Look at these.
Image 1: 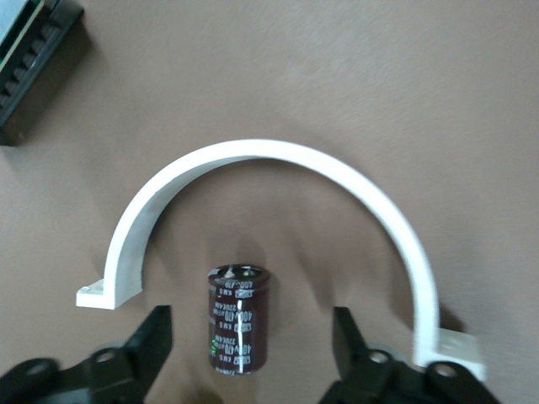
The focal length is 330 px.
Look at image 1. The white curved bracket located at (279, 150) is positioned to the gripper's right.
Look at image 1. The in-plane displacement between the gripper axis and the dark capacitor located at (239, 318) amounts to 4 mm left and 13 mm up.
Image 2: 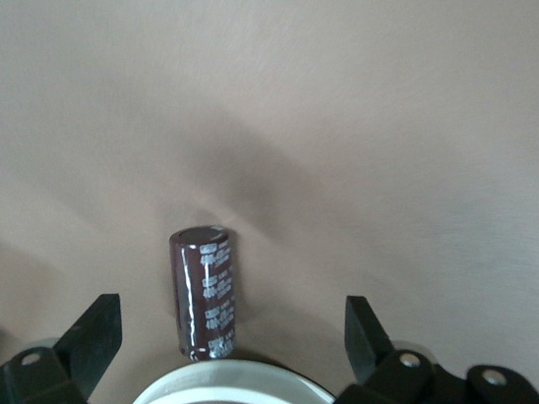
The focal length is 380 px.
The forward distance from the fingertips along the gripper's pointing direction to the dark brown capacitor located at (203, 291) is 18 mm.
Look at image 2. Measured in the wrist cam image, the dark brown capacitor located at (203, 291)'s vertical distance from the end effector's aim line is 4 mm up.
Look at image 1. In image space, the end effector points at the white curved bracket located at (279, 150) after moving up.
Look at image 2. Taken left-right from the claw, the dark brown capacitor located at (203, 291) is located 15 mm left.
